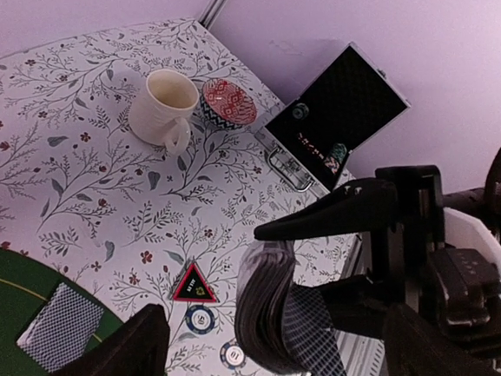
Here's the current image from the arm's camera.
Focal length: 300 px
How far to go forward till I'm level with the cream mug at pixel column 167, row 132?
Close to 35.1 centimeters.
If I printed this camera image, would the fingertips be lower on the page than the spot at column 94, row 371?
Nope.
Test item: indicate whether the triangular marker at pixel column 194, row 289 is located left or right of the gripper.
Left, I think.
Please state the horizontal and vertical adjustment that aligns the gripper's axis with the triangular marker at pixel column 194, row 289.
It's 10.7 centimeters to the left and 20.3 centimeters down.
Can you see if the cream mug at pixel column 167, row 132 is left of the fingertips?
Yep
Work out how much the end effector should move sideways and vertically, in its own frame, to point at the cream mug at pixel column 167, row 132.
To line the gripper up with the cream mug at pixel column 167, row 132 in its own frame, it should move 16.7 centimeters to the left and 4.2 centimeters down.
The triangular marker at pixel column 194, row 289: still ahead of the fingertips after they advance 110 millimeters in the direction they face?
Yep
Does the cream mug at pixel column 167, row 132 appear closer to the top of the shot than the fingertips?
Yep.
